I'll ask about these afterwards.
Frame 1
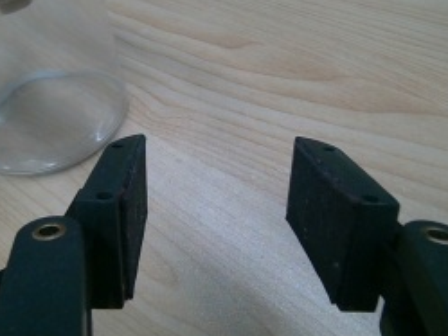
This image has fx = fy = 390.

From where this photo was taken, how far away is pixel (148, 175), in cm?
16 centimetres
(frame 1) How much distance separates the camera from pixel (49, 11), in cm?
11 centimetres
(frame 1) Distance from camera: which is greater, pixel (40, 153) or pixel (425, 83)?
pixel (425, 83)
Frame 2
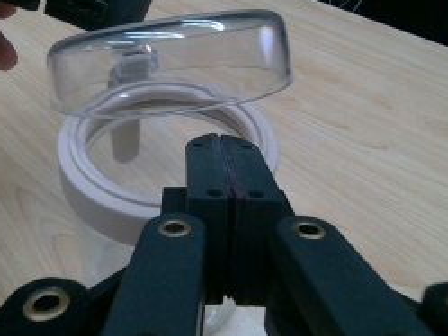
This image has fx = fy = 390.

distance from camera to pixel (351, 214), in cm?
25 centimetres
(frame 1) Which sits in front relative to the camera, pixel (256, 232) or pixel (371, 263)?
pixel (371, 263)
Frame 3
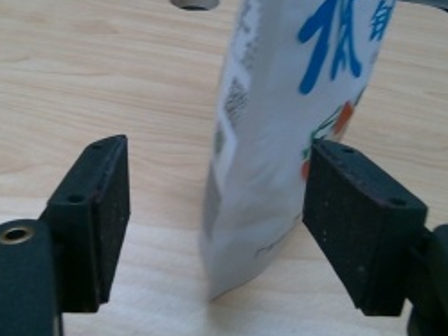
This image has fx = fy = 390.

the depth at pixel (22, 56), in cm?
28 centimetres
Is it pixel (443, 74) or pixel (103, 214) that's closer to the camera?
pixel (103, 214)
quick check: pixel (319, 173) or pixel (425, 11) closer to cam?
pixel (319, 173)
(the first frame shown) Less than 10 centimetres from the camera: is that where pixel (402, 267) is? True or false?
true
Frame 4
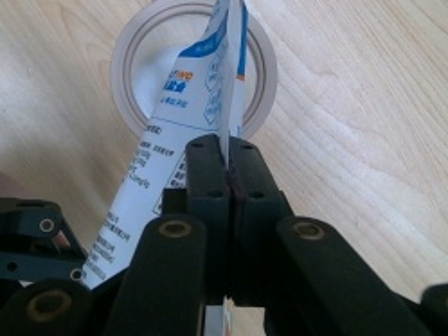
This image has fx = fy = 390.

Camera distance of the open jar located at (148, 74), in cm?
19 centimetres
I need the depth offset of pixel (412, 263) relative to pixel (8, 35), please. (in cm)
5 centimetres
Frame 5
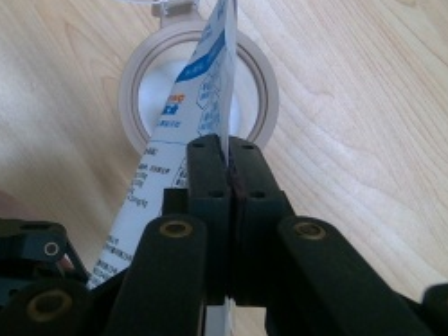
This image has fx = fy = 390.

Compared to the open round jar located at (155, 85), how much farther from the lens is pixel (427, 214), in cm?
12 centimetres
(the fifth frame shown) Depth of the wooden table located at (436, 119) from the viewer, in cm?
31 centimetres
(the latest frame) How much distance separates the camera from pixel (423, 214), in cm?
32 centimetres
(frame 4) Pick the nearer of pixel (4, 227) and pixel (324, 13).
pixel (4, 227)
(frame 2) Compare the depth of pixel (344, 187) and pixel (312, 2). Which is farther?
pixel (312, 2)
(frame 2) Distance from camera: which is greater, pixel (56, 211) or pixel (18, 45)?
pixel (18, 45)
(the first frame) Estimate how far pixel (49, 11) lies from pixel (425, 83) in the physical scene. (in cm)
17 centimetres
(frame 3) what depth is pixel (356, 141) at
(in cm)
25 centimetres
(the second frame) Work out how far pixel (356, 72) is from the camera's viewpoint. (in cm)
39 centimetres
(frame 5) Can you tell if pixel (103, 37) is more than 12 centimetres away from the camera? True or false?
true
